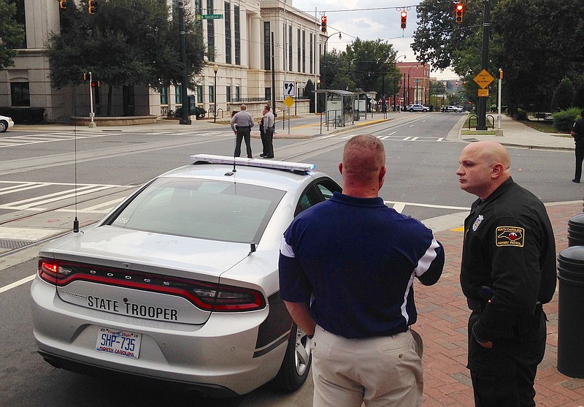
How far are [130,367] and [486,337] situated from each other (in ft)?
6.76

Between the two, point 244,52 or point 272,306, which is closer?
point 272,306

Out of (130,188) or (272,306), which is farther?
(130,188)

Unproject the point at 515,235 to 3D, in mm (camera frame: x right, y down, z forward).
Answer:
(994, 143, 2830)

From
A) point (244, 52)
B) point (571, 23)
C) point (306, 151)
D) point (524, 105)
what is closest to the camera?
point (306, 151)

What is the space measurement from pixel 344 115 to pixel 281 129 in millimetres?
6270

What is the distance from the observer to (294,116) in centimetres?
6969

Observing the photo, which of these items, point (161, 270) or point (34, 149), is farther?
point (34, 149)

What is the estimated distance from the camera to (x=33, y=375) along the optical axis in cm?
475

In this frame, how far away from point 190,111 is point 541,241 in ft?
172

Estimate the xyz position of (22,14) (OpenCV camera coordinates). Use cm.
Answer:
(-1888, -1327, 4472)

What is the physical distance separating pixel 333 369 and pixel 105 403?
2263 millimetres

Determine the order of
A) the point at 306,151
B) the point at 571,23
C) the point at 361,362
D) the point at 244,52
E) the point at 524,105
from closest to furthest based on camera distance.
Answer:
the point at 361,362 → the point at 306,151 → the point at 571,23 → the point at 524,105 → the point at 244,52

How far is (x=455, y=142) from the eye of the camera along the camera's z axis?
2942 centimetres

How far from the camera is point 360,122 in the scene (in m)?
55.4

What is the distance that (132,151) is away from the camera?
23.9m

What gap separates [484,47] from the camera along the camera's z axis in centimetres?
3456

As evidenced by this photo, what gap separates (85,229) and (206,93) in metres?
59.7

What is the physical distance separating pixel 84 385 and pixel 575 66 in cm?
4477

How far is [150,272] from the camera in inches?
151

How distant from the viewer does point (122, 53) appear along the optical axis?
4275cm

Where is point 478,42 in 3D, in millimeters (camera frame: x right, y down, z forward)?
(15015, -12988, 51281)

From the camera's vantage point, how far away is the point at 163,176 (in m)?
5.54
